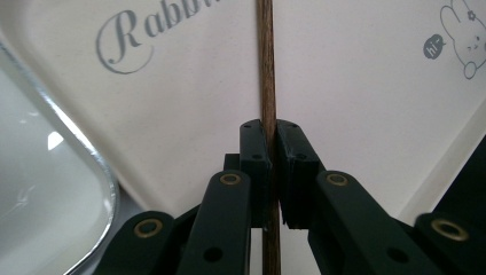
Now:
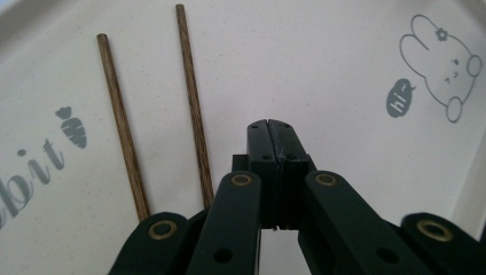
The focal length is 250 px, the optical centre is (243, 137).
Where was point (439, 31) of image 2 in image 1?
[470, 12]
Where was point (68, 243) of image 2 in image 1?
[214, 46]
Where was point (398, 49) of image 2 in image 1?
[438, 13]
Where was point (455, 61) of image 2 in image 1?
[477, 37]
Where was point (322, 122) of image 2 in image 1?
[379, 40]
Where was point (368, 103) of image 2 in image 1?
[411, 41]
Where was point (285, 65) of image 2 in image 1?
out of view
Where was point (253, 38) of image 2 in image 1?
out of view
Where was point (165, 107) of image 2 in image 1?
out of view
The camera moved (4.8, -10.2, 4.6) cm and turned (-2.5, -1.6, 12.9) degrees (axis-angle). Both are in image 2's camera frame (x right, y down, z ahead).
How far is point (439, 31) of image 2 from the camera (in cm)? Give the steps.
Match in image 1: (470, 12)
Lens distortion: small
Corrected for the turn = (470, 12) rotated by (2.5, 1.6, -12.9) degrees = (453, -57)
Parallax in y = -57 - 31 = -88 px
Pixels from centre = -57 - 137 = -194 px
Depth = (focal length * move down - pixels from centre * move ahead) / parallax = (250 * (-10.2) - (-194) * 4.6) / (-88) = (-2550 - (-892.4)) / (-88) = -1657.6 / (-88) = 18.8 cm
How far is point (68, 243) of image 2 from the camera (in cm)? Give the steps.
Match in image 1: (214, 46)
Lens distortion: small
Corrected for the turn = (214, 46) rotated by (2.5, 1.6, -12.9) degrees = (200, 42)
Parallax in y = 42 - 243 = -201 px
Pixels from centre = 42 - 137 = -95 px
Depth = (focal length * move down - pixels from centre * move ahead) / parallax = (250 * (-10.2) - (-95) * 4.6) / (-201) = (-2550 - (-437)) / (-201) = -2113 / (-201) = 10.5 cm
